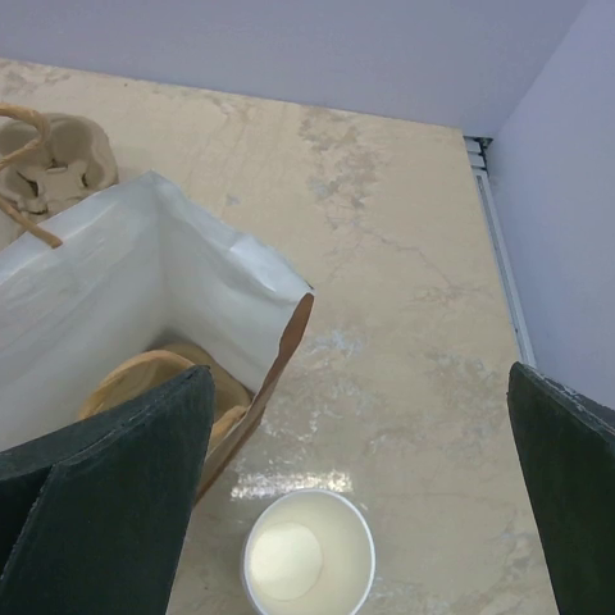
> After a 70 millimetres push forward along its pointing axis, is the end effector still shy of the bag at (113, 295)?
yes
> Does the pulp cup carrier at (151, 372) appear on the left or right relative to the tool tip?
left
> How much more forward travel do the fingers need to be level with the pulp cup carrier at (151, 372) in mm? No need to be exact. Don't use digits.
one hundred forty-eight millimetres
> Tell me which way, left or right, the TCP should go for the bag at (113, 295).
left
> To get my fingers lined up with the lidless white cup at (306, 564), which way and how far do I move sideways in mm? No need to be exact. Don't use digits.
forty-eight millimetres to the left
